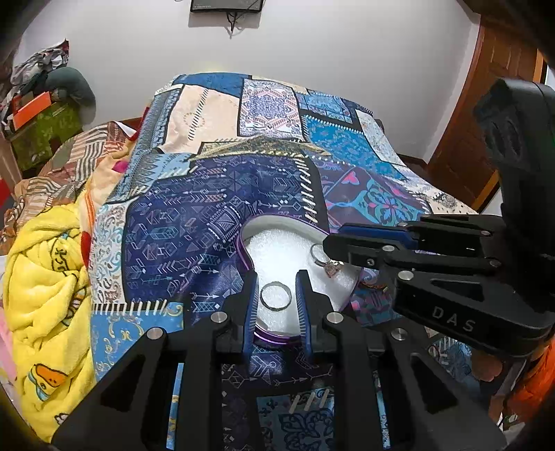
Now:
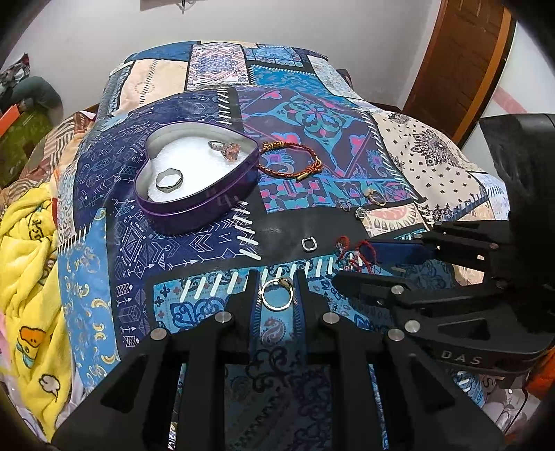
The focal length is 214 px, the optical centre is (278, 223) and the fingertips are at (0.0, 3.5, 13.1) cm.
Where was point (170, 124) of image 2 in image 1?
[264, 213]
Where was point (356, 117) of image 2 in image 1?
[418, 209]
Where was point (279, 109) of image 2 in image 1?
[360, 200]
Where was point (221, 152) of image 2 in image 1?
[323, 268]
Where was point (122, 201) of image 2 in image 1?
[201, 294]
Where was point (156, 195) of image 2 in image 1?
[264, 315]
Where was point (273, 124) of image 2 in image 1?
[354, 218]
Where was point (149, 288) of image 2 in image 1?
[251, 399]
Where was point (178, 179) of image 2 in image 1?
[288, 300]
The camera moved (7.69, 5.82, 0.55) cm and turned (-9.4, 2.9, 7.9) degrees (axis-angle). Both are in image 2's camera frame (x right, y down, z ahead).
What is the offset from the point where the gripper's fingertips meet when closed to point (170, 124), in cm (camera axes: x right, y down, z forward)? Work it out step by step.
Match in image 1: (264, 213)
Lens distortion: too large to triangulate
Estimated depth: about 16.2 cm
Right of the camera: about -9.9 cm
Down from the camera: about -9.1 cm
Offset = (right, down, depth) - fingertips = (-9.9, -9.1, 16.2) - (0.0, 3.5, 13.1) = (-9.9, -12.6, 3.1) cm
Between the fingers? no
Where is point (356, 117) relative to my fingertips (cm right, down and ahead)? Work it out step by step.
Match in image 1: (418, 209)
Lens distortion: too large to triangulate
Estimated depth: about 26.2 cm
Right of the camera: about 11.0 cm
Down from the camera: about -15.0 cm
Offset = (right, down, depth) - fingertips = (11.0, -15.0, 26.2) - (0.0, 3.5, 13.1) = (11.0, -18.5, 13.1) cm
Between the fingers? no
